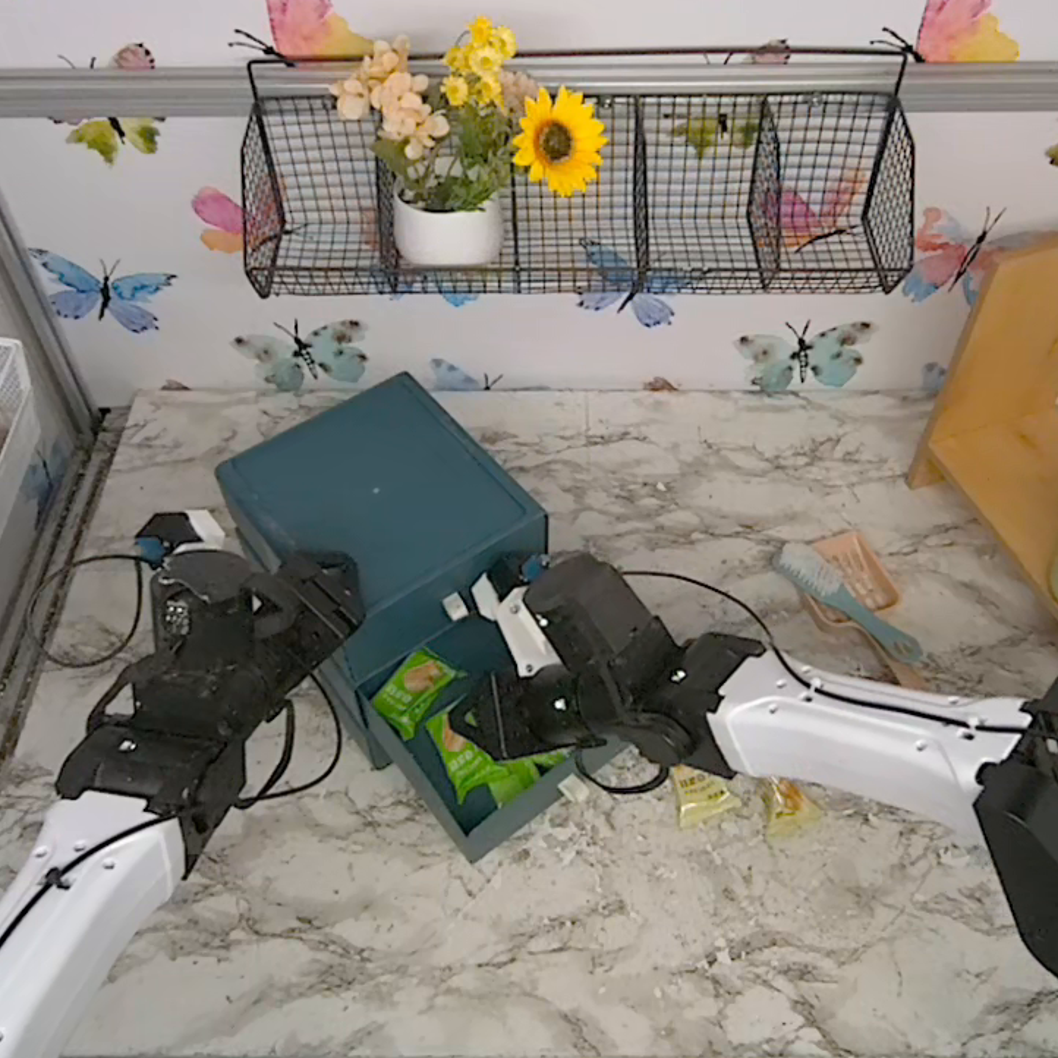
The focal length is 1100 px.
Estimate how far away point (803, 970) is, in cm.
85.6
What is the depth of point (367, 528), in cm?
84.1
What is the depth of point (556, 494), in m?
1.16
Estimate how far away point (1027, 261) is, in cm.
93.4
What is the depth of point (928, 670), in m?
1.02
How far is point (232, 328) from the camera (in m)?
1.20
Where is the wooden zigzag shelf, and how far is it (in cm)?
(997, 435), 110.2 cm
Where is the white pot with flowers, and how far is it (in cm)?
(468, 232), 94.2 cm
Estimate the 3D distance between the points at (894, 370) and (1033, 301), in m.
0.24
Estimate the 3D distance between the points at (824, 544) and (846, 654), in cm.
11.9
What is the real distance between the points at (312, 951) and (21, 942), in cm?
41.2
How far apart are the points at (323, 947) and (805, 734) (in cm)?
46.8
